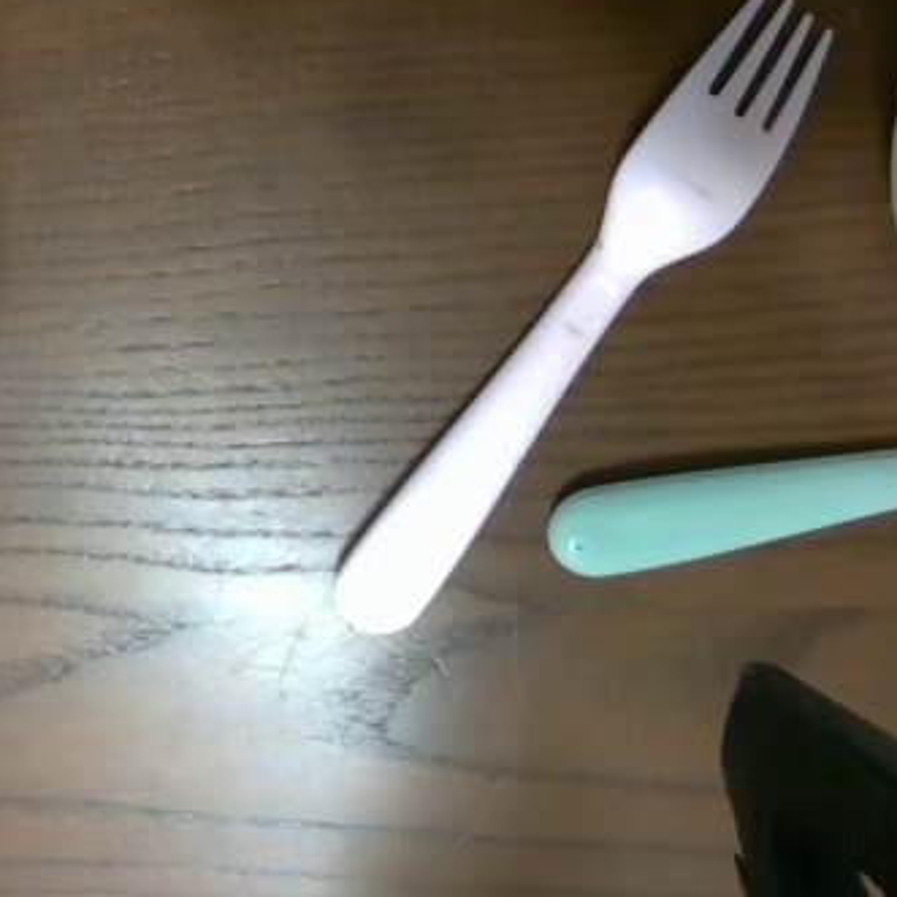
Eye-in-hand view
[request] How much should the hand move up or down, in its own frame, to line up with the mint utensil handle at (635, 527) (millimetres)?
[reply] The up/down move of the end effector in its own frame that lines it up with the mint utensil handle at (635, 527) is 37 mm down.
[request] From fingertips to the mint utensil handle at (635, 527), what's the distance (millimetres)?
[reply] Measured at the fingertips, my distance to the mint utensil handle at (635, 527) is 125 mm.
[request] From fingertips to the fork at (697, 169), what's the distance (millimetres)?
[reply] Measured at the fingertips, my distance to the fork at (697, 169) is 127 mm.
